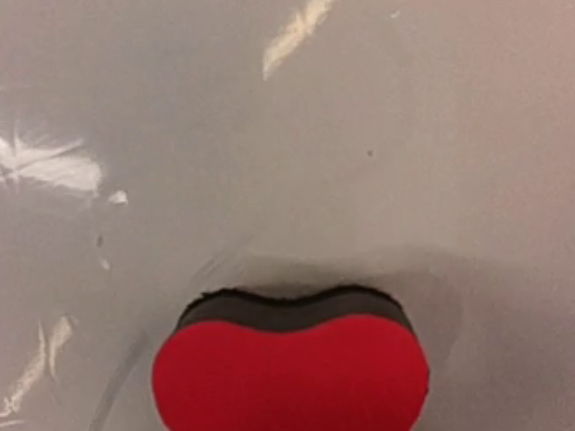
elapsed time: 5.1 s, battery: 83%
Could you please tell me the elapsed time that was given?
The elapsed time given is 5.1 s.
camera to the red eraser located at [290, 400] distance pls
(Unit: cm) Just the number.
7.9
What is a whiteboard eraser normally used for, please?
Wiping marker off whiteboards.
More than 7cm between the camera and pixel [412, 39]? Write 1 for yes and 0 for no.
1
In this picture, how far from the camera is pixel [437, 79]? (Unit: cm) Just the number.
9.0
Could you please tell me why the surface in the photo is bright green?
It's actually greyish, not green.
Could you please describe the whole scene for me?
A red object with curved edges and a dark layer along its far side, which looks like a whiteboard eraser, sits at the bottom of the view. It rests on a plain greyish surface with several pale scuffs or scratches and some light reflecting at the left.
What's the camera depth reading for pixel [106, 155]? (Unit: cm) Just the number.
8.6
